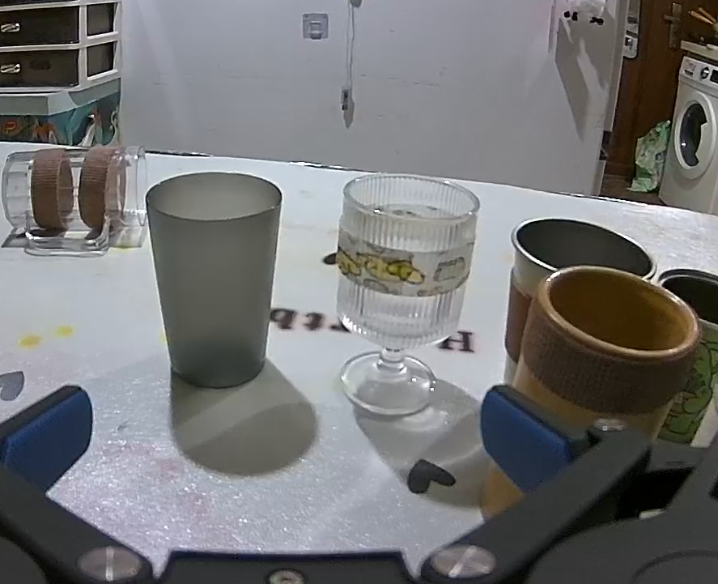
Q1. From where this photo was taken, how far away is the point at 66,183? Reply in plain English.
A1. The point at 66,183 is at a depth of 48.1 cm.

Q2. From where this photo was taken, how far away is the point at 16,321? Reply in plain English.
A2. The point at 16,321 is at a depth of 37.4 cm.

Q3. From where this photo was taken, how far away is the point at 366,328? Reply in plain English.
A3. The point at 366,328 is at a depth of 31.2 cm.

